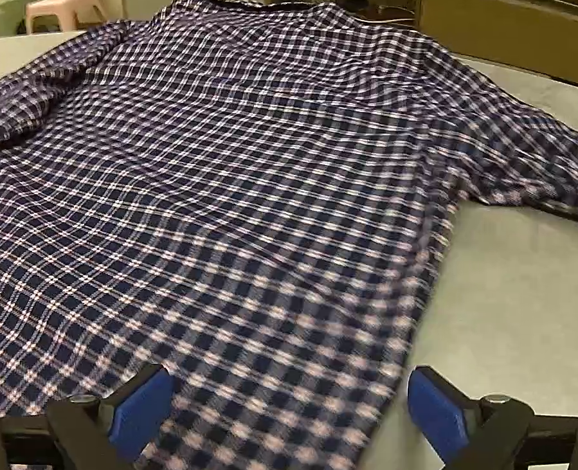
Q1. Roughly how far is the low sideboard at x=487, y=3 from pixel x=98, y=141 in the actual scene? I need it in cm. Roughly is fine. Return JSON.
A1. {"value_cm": 128}

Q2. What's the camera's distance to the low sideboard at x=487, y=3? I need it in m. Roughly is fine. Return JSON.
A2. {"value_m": 1.18}

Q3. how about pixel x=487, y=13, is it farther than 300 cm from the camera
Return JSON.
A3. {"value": false}

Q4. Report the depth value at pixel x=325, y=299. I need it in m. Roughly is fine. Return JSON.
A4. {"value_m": 0.18}

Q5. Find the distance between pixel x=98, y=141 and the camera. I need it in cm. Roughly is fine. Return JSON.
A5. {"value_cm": 29}

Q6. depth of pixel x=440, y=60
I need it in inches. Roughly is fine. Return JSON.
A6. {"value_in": 14}

